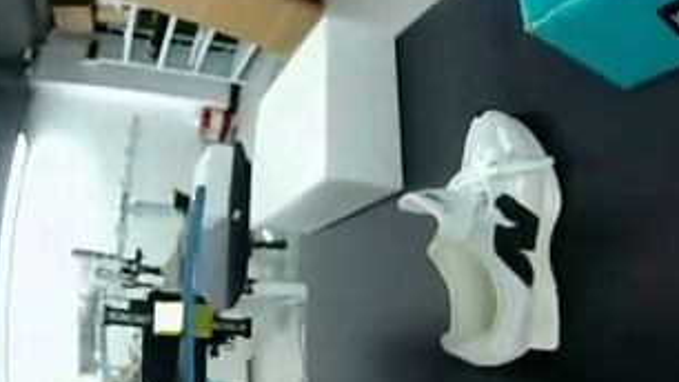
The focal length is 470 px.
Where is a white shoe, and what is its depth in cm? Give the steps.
Position in the image: (498, 209)
Opposite edges: (432, 257), (555, 219)
Apparent size = sqrt((555 - 432)^2 + (257 - 219)^2) = 129 px
Real size ≈ 14.1 cm
Depth = focal length * real size / apparent size = 470 * 14.1 / 129 = 51.4 cm
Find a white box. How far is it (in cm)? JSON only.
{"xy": [325, 129], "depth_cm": 69.3}
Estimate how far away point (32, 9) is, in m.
3.51
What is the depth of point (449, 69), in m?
0.67
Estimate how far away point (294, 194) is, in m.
0.78
